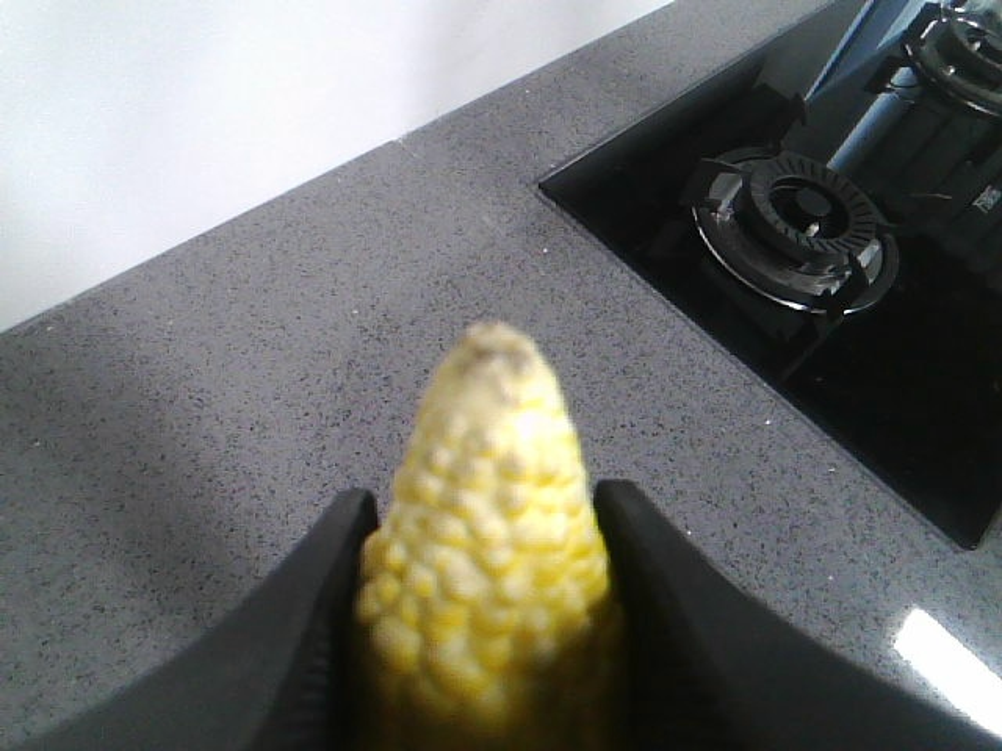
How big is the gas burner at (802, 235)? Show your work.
Physical size ≈ 18.2 cm
Edge pixels: (692, 175), (892, 284)
Apparent size = √((892 − 692)² + (284 − 175)²) = 228 px
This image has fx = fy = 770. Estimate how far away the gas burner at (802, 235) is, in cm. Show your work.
Depth = focal length × physical size / apparent size = 770 × 18.2 / 228 = 61.5 cm
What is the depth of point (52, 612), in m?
0.39
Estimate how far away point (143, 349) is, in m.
0.47
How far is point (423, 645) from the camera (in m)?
0.09
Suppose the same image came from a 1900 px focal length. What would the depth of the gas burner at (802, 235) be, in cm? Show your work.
Depth = focal length × physical size / apparent size = 1900 × 18.2 / 228 = 151.7 cm
